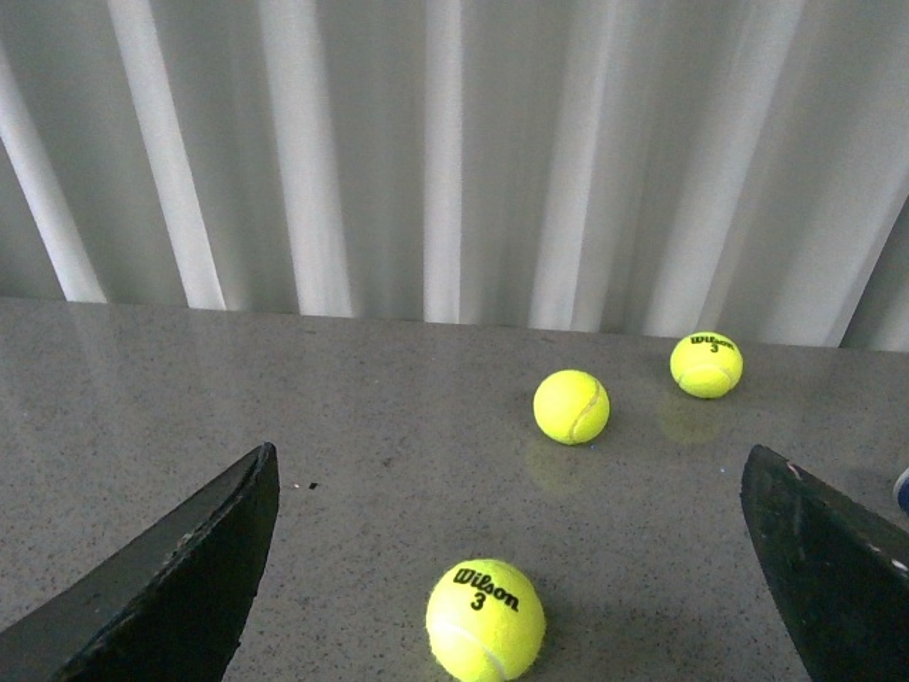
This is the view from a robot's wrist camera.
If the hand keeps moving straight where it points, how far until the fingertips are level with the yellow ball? ~4.4 in
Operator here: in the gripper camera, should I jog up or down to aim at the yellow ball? Down
